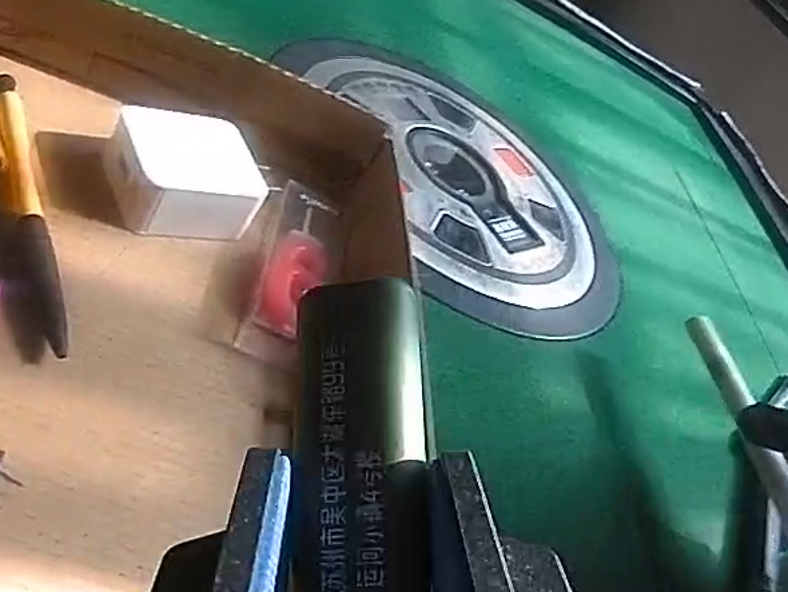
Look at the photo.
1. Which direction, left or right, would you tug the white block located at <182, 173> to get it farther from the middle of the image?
left
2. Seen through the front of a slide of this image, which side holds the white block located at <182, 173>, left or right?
left
